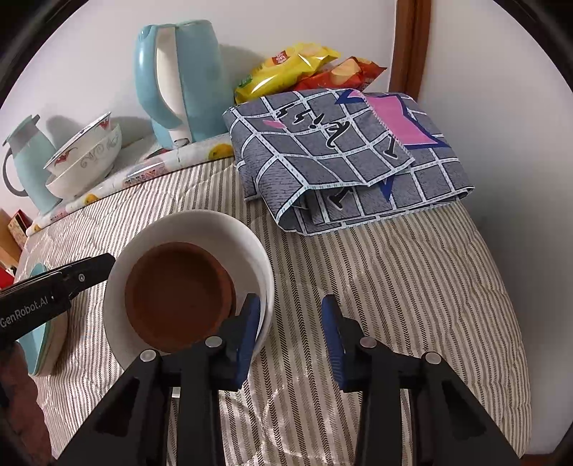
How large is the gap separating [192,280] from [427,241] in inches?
8.45

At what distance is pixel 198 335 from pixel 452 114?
19.53 inches

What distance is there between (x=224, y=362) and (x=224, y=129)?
32.0 centimetres

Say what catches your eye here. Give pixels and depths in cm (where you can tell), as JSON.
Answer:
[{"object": "white bowl", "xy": [201, 229], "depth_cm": 14.5}, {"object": "brown bowl", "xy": [179, 294], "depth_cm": 12.5}, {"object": "striped quilt", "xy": [394, 287], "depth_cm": 17.0}, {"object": "stacked bowls", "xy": [86, 158]}]

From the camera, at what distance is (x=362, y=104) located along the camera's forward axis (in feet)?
0.703

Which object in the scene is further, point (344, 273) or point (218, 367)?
point (344, 273)

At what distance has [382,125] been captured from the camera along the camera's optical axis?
214 millimetres

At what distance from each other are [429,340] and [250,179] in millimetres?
225

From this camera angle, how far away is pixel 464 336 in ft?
0.455

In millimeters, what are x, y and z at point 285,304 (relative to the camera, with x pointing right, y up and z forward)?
(-4, -47, 168)

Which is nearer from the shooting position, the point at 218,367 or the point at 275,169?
the point at 218,367

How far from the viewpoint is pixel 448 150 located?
0.669 feet

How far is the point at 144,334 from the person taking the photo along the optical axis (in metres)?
0.103

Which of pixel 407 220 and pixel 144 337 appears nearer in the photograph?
pixel 144 337

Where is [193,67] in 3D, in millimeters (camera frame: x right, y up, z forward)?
(-130, 234, 200)

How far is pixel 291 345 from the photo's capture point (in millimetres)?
150

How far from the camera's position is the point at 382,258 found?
187mm

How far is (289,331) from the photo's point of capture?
157 mm
